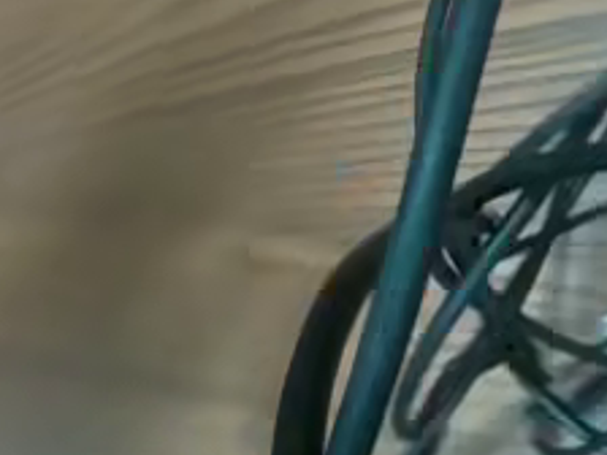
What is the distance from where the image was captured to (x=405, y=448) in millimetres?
371

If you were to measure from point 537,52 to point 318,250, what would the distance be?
12.9 cm

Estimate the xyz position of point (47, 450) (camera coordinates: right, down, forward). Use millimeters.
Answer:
(-138, 121, 483)

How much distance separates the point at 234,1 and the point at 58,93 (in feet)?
0.411

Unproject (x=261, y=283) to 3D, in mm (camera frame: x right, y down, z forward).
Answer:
(-19, 26, 414)

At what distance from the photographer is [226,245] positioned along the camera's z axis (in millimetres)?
426

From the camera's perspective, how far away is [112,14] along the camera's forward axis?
474 millimetres

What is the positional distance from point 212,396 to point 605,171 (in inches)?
8.30

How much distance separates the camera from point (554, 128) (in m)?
0.344

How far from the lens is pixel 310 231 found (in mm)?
401

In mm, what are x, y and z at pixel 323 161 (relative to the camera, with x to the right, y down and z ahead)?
(10, -30, 399)

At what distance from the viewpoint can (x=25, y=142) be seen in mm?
505

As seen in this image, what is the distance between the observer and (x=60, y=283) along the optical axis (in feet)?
1.586

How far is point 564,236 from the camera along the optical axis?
33.9cm

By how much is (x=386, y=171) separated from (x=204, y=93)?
110mm

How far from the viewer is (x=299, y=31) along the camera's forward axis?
16.13 inches
